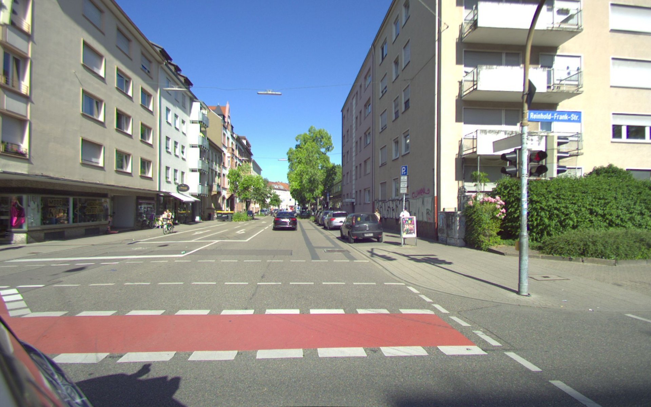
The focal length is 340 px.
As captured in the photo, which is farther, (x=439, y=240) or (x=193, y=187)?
(x=193, y=187)

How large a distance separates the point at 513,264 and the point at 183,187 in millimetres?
32261

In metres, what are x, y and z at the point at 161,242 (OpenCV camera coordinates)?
(-7.84, 1.94, 16.70)

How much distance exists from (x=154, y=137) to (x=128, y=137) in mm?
4938

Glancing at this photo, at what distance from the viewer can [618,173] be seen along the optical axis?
571 inches

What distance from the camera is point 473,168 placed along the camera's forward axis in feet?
54.1

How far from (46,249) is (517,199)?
62.0 ft

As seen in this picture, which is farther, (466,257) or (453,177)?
(453,177)

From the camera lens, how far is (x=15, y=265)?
1007 centimetres

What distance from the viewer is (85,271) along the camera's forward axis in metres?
8.70

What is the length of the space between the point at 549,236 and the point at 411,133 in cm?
1014

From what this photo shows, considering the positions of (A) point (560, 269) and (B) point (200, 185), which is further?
(B) point (200, 185)

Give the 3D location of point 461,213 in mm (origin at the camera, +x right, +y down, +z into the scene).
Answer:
(5767, 457, 13840)

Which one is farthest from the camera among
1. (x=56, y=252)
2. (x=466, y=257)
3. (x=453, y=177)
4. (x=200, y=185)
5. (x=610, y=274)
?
(x=200, y=185)

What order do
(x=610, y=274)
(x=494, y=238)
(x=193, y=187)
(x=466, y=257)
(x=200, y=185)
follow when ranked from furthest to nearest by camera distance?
(x=200, y=185) > (x=193, y=187) > (x=494, y=238) > (x=466, y=257) > (x=610, y=274)

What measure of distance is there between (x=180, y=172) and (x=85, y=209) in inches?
615

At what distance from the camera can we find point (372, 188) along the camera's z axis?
2999 centimetres

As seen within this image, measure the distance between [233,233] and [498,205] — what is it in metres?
15.8

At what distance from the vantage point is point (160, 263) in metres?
10.1

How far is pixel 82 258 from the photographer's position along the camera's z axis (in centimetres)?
1120

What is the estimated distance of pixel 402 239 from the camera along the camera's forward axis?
1774cm

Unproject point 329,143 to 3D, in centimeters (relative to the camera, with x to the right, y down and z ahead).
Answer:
(175, -1184, 7016)

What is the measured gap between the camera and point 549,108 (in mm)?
6540
